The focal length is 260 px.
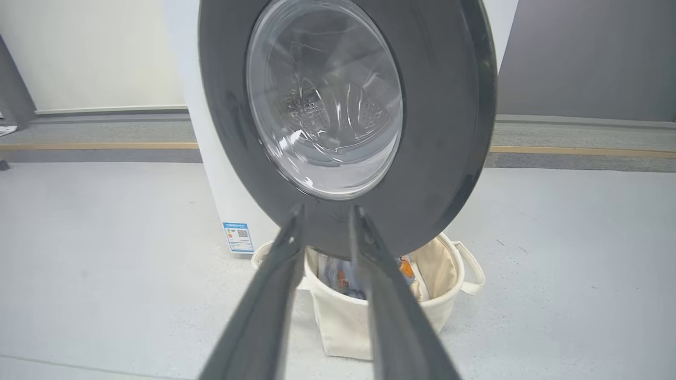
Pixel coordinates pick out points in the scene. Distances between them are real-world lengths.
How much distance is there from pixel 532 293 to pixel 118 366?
3.348 ft

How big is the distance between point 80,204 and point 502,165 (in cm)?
191.7

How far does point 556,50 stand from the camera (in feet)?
4.103

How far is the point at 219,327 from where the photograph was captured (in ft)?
2.006

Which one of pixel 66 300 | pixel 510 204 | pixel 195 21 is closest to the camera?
pixel 195 21

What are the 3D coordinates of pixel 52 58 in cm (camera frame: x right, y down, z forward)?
(-153.1, -68.0, 130.6)

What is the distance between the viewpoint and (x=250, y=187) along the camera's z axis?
1.858 feet

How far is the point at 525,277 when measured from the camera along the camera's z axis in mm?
735

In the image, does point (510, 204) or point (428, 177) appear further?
point (510, 204)

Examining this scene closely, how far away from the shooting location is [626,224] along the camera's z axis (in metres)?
0.925

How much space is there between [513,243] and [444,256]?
1.580 ft

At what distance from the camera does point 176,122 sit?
1.440m

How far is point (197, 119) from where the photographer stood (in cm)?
53.6

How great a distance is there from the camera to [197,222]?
956 mm

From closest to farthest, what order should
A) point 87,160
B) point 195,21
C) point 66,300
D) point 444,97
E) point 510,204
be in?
point 444,97
point 195,21
point 66,300
point 510,204
point 87,160

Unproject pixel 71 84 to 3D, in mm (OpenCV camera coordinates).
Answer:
(-1487, -563, 1385)

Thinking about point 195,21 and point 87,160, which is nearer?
point 195,21

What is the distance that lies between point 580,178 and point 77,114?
2.714m

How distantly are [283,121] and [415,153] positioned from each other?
31.6cm

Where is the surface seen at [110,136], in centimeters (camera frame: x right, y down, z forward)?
(-118.0, -25.3, 132.4)

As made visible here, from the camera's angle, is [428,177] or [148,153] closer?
[428,177]

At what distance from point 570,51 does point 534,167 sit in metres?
0.606

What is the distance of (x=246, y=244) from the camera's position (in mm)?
756
